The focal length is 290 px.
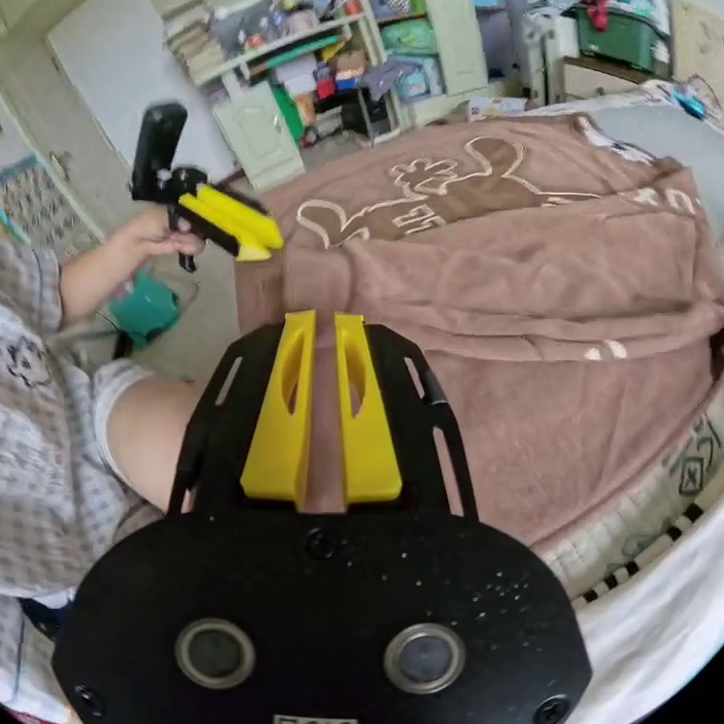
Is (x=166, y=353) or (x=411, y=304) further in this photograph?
(x=166, y=353)

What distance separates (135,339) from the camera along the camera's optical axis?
4.788 ft

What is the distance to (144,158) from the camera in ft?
0.659

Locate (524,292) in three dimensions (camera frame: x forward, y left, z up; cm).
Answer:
(27.0, -16.8, 6.5)

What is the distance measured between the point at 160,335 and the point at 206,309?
1.221 feet

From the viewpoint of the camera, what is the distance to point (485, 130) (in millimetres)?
488

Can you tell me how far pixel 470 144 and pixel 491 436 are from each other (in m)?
0.562

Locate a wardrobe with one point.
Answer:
(327, 48)

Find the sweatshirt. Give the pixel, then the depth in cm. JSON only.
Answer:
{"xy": [490, 407], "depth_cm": 23.0}

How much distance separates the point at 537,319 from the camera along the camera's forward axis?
9.84 inches

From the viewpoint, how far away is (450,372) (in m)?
0.253

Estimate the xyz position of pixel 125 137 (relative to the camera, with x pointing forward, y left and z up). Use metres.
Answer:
(1.644, 2.255, 2.126)

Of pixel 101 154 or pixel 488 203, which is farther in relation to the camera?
pixel 101 154

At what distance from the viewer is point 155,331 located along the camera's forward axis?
1.501 metres

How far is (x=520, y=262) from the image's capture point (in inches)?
11.43

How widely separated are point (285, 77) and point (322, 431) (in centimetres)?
273.6

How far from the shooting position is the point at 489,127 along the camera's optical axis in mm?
492

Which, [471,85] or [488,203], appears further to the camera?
[471,85]

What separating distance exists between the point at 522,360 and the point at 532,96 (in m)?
2.566
